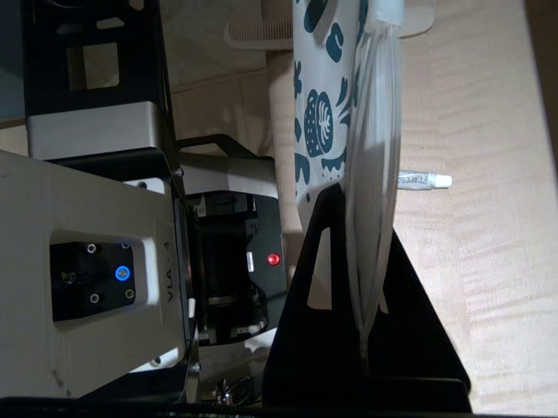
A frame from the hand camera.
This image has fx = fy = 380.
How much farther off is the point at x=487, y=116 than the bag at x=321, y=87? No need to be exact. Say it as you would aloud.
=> One hundred forty-four millimetres.
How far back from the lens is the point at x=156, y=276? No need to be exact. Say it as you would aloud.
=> Three hundred seventy-one millimetres.
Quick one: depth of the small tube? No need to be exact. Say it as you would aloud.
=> Two hundred sixty-four millimetres.
